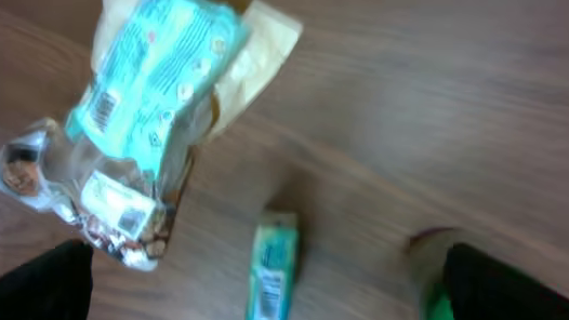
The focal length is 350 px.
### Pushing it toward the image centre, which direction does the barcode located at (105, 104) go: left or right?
right

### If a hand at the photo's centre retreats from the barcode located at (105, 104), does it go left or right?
right

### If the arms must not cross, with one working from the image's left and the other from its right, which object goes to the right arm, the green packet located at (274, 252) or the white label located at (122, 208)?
the green packet

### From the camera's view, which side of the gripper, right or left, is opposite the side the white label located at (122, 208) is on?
right

